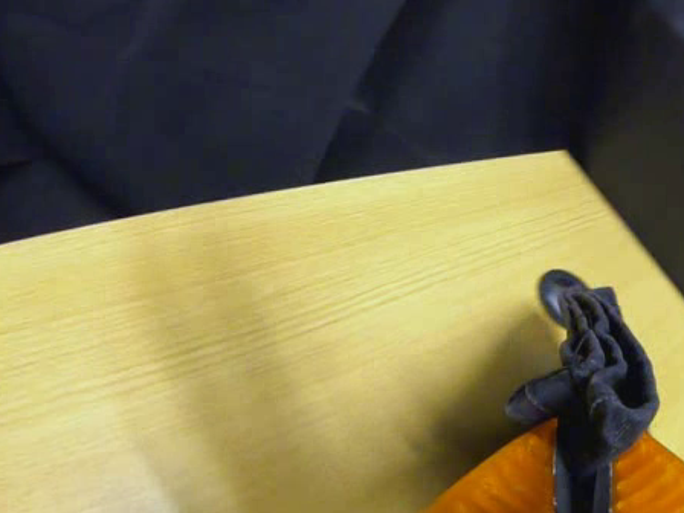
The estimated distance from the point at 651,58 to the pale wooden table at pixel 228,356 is 395 millimetres.
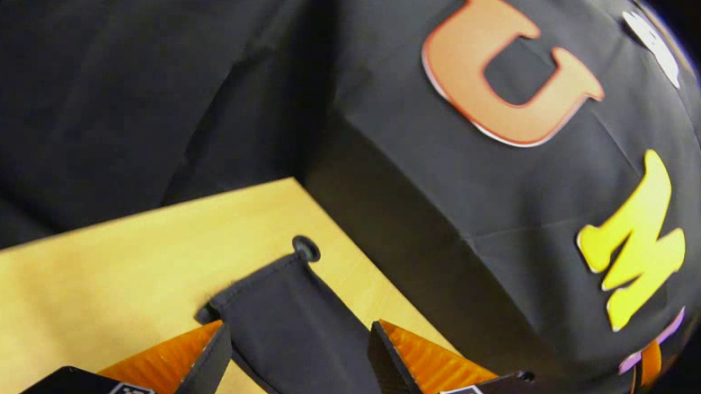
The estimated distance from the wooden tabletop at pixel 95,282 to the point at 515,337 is 673 millimetres.
